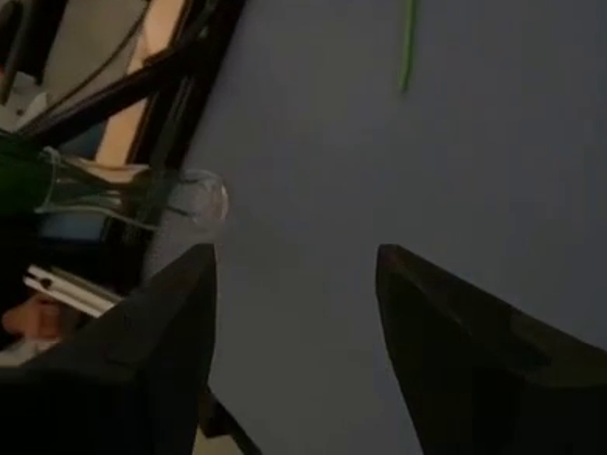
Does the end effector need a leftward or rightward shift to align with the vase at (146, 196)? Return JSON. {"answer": "left"}
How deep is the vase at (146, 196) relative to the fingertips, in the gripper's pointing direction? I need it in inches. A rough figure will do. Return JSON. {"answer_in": 11}
